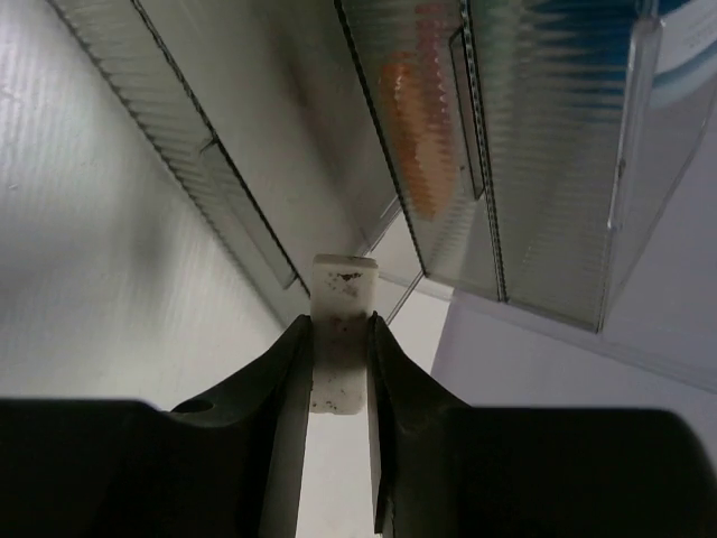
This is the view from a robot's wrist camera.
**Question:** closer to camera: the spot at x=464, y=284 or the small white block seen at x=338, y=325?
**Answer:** The small white block seen at x=338, y=325.

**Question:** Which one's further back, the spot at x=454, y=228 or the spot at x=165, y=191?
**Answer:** The spot at x=454, y=228.

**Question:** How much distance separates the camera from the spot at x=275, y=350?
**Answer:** 11.0 cm.

